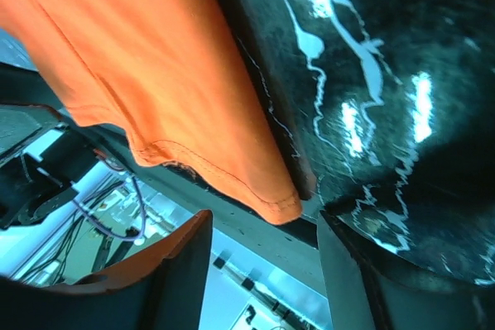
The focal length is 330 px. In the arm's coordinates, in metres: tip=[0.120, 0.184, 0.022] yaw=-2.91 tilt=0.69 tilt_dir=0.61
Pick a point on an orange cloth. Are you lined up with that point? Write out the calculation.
Orange cloth: pixel (133, 47)
Going straight down, the gripper lands at: (264, 215)
Offset right in the picture ≈ -0.062 m
Offset up in the picture ≈ 0.059 m
Picture right, in the arm's axes = (cos(yaw), sin(yaw)) = (cos(-2.91), sin(-2.91)) = (-0.973, -0.230)
Picture up, in the arm's axes = (-sin(yaw), cos(yaw)) = (0.230, -0.973)
Move = offset right * picture right + offset up * picture up = -0.062 * (-0.973, -0.230) + 0.059 * (0.230, -0.973) = (0.074, -0.043) m
New position = tip + move = (0.120, 0.184) + (0.074, -0.043) = (0.194, 0.141) m
Length of the move = sqrt(0.074^2 + (-0.043)^2) = 0.086 m
Lined up (within 0.02 m)? 0.086 >= 0.02, so no
